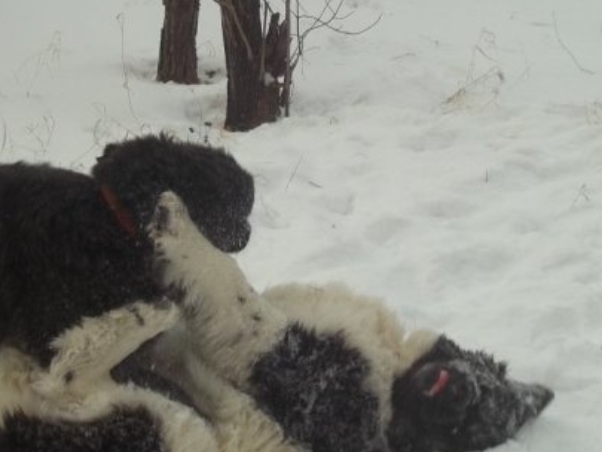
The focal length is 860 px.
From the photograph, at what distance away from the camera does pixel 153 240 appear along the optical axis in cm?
280

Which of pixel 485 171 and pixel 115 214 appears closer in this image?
pixel 115 214

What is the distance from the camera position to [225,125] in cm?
644

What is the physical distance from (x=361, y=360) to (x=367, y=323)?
0.24 meters

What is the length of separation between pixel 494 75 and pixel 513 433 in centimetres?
454

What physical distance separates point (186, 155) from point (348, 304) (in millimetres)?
897

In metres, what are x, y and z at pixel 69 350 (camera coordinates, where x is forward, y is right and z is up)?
(2.66, -0.72, -0.39)

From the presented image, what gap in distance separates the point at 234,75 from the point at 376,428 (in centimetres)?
391

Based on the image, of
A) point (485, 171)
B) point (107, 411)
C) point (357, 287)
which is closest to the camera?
point (107, 411)

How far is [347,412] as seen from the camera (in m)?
2.92

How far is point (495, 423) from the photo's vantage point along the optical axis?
2.93 meters

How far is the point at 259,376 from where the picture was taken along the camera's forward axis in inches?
115

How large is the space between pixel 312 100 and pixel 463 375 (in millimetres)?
4238

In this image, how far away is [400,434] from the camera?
298 centimetres

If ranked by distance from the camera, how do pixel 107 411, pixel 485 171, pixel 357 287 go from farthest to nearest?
1. pixel 485 171
2. pixel 357 287
3. pixel 107 411

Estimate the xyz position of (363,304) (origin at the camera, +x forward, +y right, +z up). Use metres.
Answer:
(3.39, 0.25, -0.31)

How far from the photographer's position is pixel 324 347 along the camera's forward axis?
3009 millimetres

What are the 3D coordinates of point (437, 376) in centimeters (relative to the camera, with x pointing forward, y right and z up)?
(298, 48, -53)

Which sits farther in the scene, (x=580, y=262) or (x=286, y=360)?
(x=580, y=262)

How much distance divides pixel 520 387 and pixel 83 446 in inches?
60.1

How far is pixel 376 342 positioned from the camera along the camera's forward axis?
319cm

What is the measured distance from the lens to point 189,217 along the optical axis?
9.48 feet
